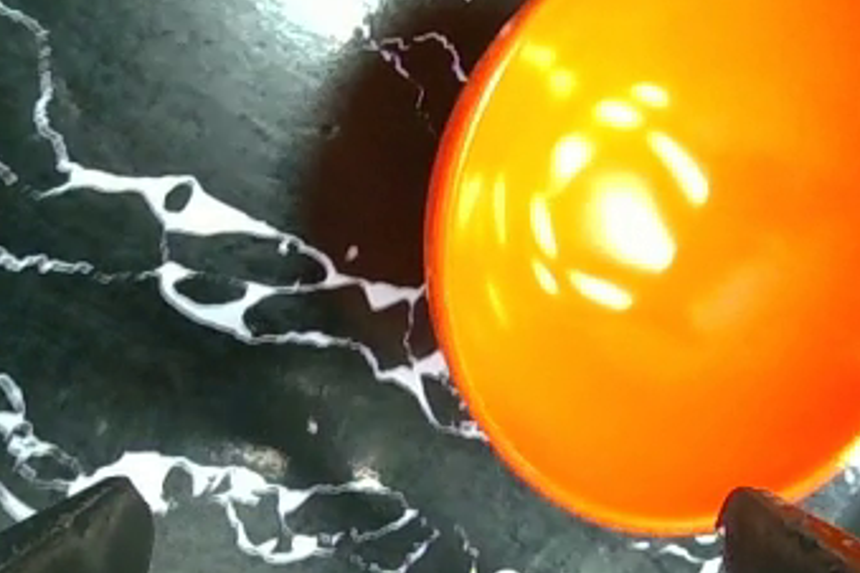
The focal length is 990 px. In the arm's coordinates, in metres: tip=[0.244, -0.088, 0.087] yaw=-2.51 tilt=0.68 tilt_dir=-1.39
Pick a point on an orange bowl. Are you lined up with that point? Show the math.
Orange bowl: pixel (698, 211)
Going straight down, the gripper lands at: (329, 378)
Offset right in the picture ≈ 0.077 m
Offset up in the picture ≈ 0.037 m
Picture right, in the arm's axes = (cos(yaw), sin(yaw)) = (cos(-2.51), sin(-2.51)) = (-0.807, -0.590)
Picture up, in the arm's axes = (-sin(yaw), cos(yaw)) = (0.590, -0.807)
Move = offset right × picture right + offset up × picture up = 0.077 × (-0.807, -0.590) + 0.037 × (0.590, -0.807) = (-0.040, -0.075) m
Target = tip + move = (0.244, -0.088) + (-0.040, -0.075) = (0.204, -0.163) m
Distance to move = √((-0.040)² + (-0.075)²) = 0.085 m
Lined up (within 0.02 m)? 0.085 ≥ 0.02, so no
